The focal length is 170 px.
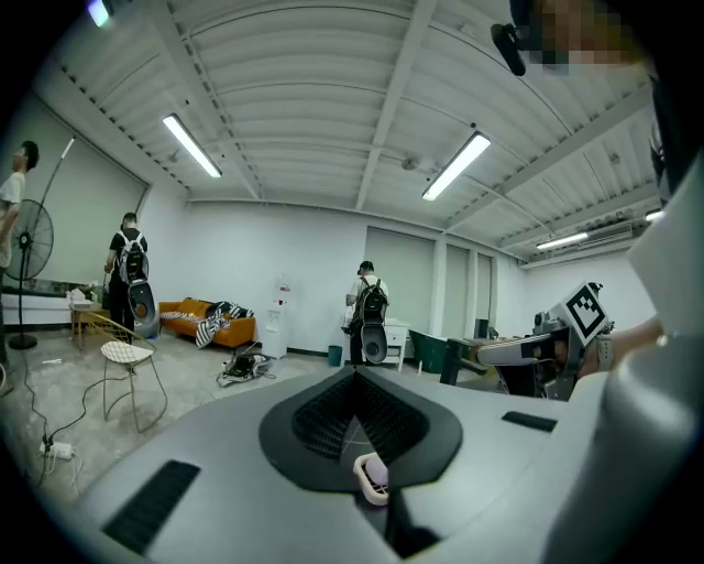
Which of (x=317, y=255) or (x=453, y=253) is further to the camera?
(x=453, y=253)

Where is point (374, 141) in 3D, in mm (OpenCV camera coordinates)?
(241, -1542, 1469)

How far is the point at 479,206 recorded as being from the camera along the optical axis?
7.390 ft

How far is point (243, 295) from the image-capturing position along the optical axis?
9.010 ft

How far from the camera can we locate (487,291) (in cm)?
354.3

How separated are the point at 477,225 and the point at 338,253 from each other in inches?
119.60

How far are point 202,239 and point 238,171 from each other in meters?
1.733

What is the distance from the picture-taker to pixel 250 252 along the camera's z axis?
9.303 ft

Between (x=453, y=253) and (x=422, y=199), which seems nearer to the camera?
(x=422, y=199)

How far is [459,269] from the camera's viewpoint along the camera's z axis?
11.393 feet

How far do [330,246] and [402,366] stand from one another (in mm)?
2544

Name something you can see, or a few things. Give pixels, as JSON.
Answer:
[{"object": "dish", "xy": [372, 476]}]

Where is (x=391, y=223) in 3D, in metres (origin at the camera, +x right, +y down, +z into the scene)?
(0.796, -1.248, 3.250)

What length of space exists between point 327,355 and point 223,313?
1909mm

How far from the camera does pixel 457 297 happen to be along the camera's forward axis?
3.409 meters

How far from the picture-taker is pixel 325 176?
240.9 centimetres

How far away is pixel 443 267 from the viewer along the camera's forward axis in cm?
326.7

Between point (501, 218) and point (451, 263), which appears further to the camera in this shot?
point (451, 263)
